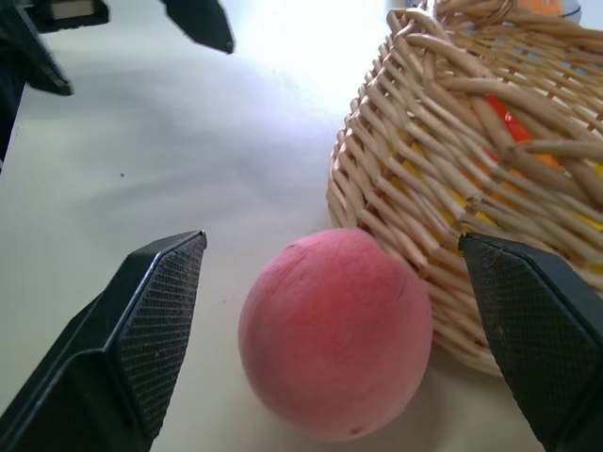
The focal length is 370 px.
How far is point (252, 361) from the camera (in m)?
0.114
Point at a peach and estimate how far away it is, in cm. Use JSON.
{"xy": [335, 330], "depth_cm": 10.9}
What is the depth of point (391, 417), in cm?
11.8
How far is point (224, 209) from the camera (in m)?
0.217
